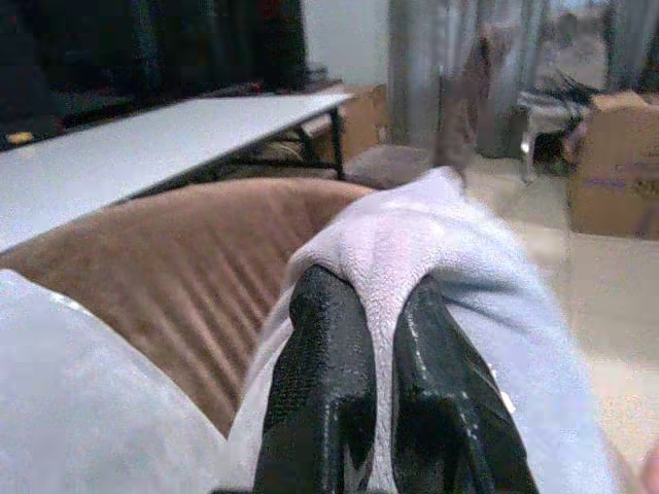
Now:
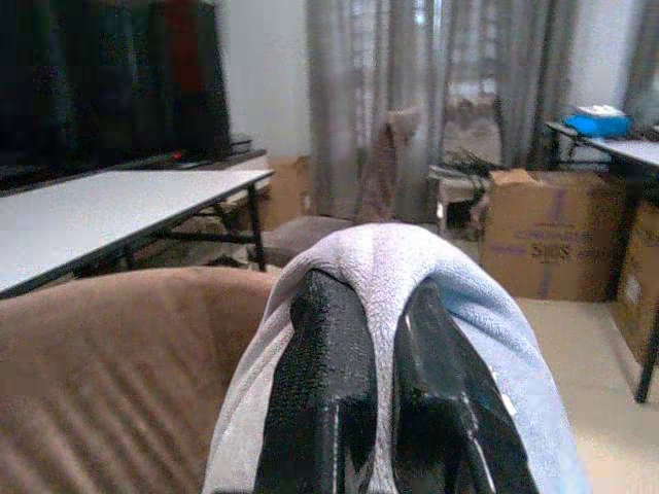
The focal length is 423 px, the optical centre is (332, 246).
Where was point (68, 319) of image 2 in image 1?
[194, 216]
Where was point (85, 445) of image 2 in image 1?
[215, 320]
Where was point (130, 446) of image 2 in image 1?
[248, 326]
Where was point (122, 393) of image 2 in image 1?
[240, 282]
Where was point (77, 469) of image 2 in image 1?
[210, 339]
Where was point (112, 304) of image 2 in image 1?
[228, 205]
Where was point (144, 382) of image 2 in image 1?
[258, 275]
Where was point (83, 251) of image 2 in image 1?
[194, 164]
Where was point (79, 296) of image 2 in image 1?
[200, 198]
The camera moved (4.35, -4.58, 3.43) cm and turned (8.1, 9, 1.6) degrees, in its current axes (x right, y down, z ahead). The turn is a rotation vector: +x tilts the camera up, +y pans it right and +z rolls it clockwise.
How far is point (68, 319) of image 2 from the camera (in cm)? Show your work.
Same point in image 1: (194, 216)
Lens distortion: small
Corrected for the turn = (194, 216) rotated by (-8.1, -9, -1.6) degrees = (116, 281)
Parallax in x = 116 - 68 = 48 px
Pixels from centre = 116 - 332 = -216 px
Depth = (focal length * move right - pixels from centre * move ahead) / parallax = (423 * 4.35 - (-216) * 3.43) / 48 = (1840.05 - (-740.88)) / 48 = 2580.93 / 48 = 53.8 cm
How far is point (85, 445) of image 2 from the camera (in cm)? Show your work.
Same point in image 1: (215, 320)
Lens distortion: small
Corrected for the turn = (215, 320) rotated by (-8.1, -9, -1.6) degrees = (137, 395)
Parallax in x = 137 - 85 = 52 px
Pixels from centre = 137 - 332 = -195 px
Depth = (focal length * move right - pixels from centre * move ahead) / parallax = (423 * 4.35 - (-195) * 3.43) / 52 = (1840.05 - (-668.85)) / 52 = 2508.9 / 52 = 48.2 cm
